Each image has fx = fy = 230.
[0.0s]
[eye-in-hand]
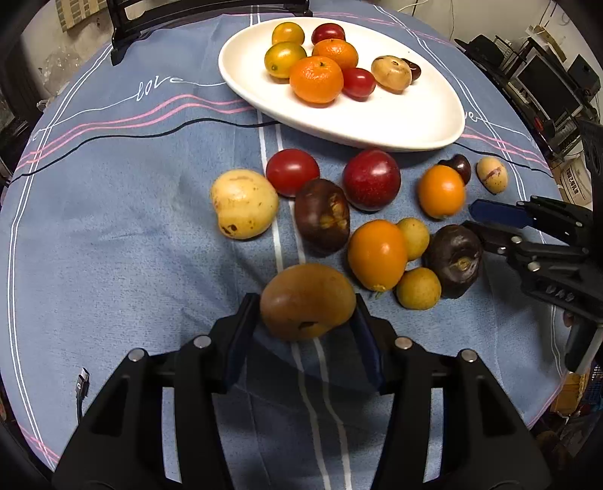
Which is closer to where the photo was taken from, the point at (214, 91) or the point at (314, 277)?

The point at (314, 277) is closer.

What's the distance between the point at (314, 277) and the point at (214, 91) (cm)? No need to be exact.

Roughly 20 centimetres.

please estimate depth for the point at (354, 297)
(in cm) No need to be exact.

10 centimetres or so.

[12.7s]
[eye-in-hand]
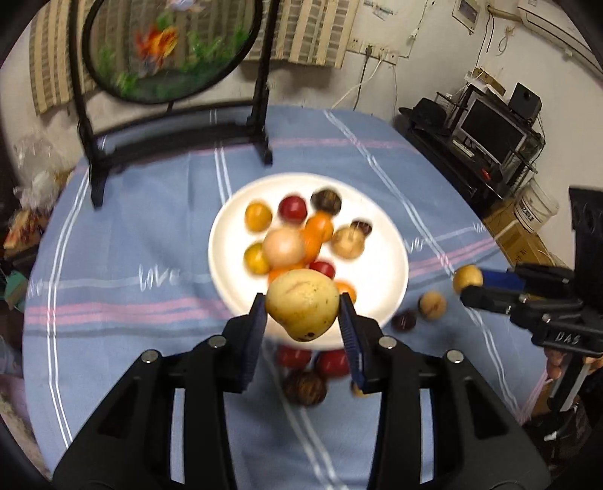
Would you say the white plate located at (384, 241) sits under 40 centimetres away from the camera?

Yes.

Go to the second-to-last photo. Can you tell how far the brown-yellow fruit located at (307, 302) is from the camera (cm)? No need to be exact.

Depth: 9 centimetres.

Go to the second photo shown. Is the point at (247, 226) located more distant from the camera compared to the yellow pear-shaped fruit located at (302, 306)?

Yes.

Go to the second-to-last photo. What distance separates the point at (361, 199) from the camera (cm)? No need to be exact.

Approximately 14 centimetres.

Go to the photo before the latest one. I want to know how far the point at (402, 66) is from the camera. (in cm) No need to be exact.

I'd say 17 centimetres.

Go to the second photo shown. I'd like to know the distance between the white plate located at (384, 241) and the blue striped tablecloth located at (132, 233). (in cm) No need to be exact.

I'd say 37 centimetres.

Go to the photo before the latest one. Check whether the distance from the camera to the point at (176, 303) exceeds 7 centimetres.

Yes.

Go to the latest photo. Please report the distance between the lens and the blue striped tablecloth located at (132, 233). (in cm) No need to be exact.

Close to 27 centimetres.

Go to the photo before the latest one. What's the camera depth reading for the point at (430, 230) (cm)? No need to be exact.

Somewhere near 15 centimetres.

